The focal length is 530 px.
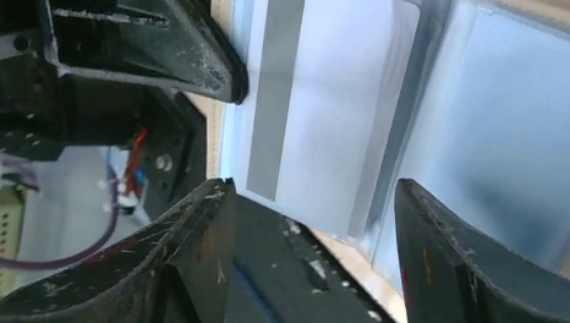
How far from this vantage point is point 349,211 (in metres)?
0.186

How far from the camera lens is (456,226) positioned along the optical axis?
10.3 centimetres

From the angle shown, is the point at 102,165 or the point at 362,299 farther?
the point at 102,165

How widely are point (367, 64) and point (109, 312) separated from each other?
0.116 m

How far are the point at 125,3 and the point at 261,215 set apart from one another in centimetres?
18.4

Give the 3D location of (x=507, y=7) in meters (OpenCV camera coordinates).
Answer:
(0.060, -0.042, 0.136)

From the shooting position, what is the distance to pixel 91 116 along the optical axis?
17.12 inches

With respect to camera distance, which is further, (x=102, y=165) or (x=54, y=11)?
(x=102, y=165)

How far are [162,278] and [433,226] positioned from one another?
5.2cm

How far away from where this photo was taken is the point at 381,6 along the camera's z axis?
152 millimetres

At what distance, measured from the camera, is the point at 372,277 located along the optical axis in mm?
274

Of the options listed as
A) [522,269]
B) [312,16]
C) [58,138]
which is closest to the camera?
[522,269]

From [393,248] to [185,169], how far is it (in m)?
0.272

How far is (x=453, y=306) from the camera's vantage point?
0.283ft

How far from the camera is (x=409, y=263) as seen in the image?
0.127 m

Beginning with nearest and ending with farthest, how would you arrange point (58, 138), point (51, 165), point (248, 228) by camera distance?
point (248, 228), point (58, 138), point (51, 165)

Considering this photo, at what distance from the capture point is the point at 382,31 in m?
0.155

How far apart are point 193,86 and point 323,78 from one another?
49 mm

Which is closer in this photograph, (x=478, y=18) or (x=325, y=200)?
(x=478, y=18)

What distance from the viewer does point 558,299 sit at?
6.8 centimetres

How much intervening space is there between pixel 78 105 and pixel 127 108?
0.040 meters

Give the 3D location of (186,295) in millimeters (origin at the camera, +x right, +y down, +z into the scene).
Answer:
(-18, 25, 103)

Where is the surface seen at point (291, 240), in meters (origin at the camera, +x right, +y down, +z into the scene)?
(0.005, 0.047, 0.324)
